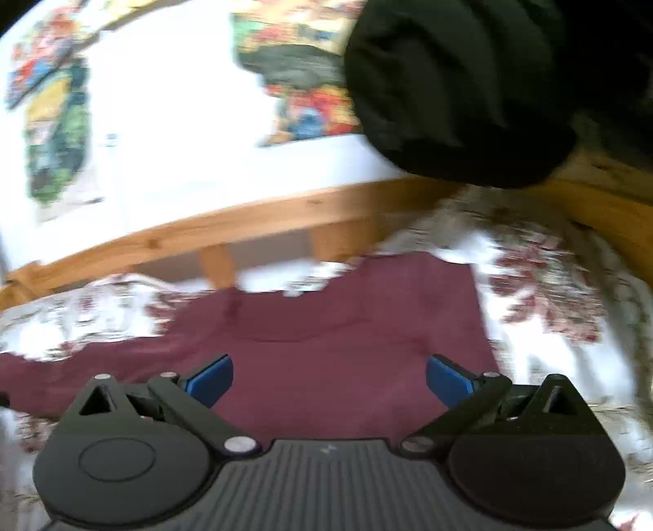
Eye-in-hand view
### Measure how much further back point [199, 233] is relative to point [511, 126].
roughly 0.271 metres

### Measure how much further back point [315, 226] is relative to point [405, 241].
roughly 0.064 metres

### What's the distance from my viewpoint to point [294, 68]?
roughly 0.439 metres

